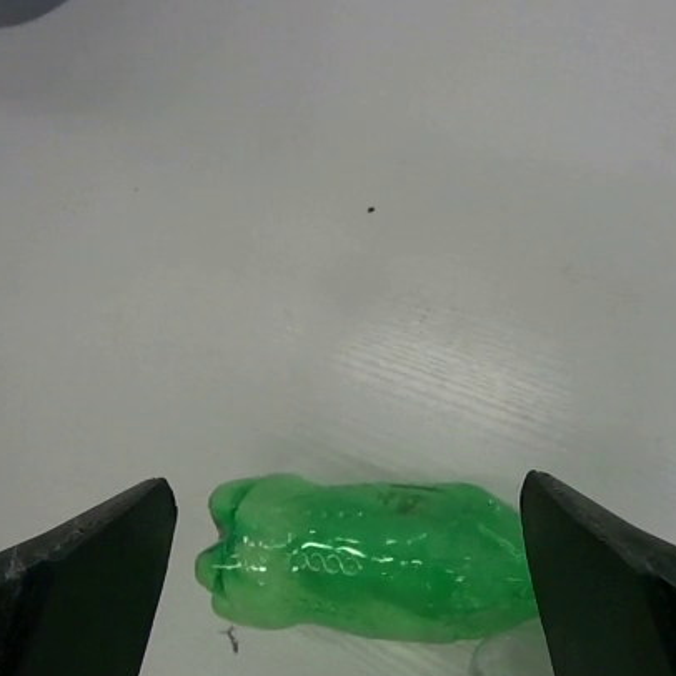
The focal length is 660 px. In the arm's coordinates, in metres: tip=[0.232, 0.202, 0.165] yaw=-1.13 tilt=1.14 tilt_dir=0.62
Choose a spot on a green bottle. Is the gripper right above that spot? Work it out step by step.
Green bottle: pixel (397, 561)
Going straight down, the gripper lands at: (458, 515)
Offset right in the picture: about -0.021 m
Offset up in the picture: about -0.017 m
Picture right, in the arm's axes = (cos(yaw), sin(yaw)) = (cos(-1.13), sin(-1.13)) = (0.427, -0.904)
Picture up, in the arm's axes = (-sin(yaw), cos(yaw)) = (0.904, 0.427)
Move = offset right * picture right + offset up * picture up = -0.021 * (0.427, -0.904) + (-0.017) * (0.904, 0.427) = (-0.024, 0.012) m
Goal = tip + move = (0.232, 0.202) + (-0.024, 0.012) = (0.208, 0.214) m
Distance to move = sqrt((-0.024)^2 + 0.012^2) = 0.027 m
Lined up (within 0.02 m)? 0.027 >= 0.02, so no
